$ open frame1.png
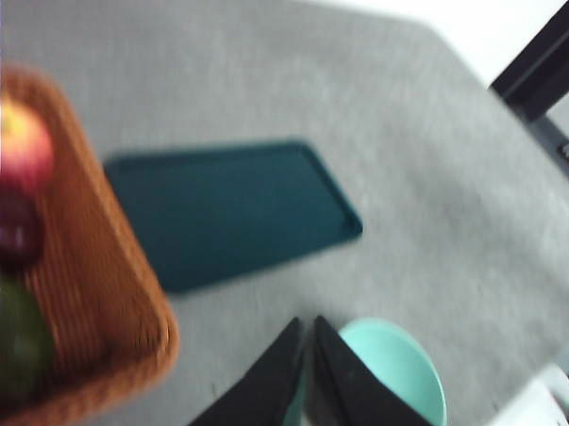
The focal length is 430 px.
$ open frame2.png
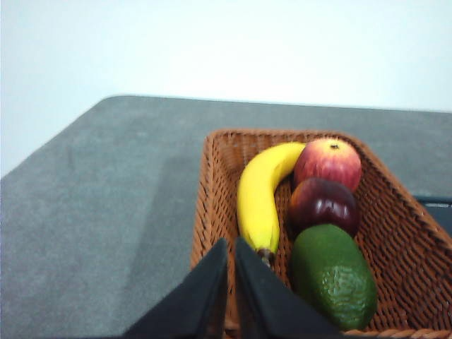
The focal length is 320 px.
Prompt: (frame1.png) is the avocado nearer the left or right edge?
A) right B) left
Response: B

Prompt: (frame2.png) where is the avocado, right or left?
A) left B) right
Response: B

